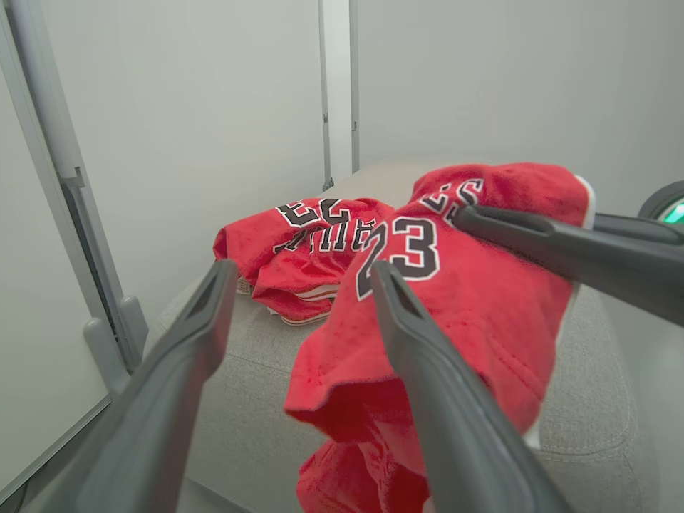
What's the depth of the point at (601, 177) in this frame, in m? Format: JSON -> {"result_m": 1.028}
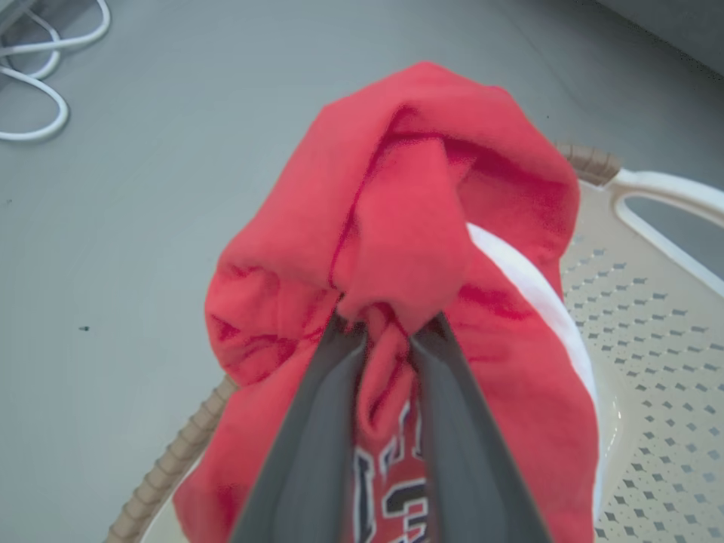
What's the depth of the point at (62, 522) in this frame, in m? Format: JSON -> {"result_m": 0.298}
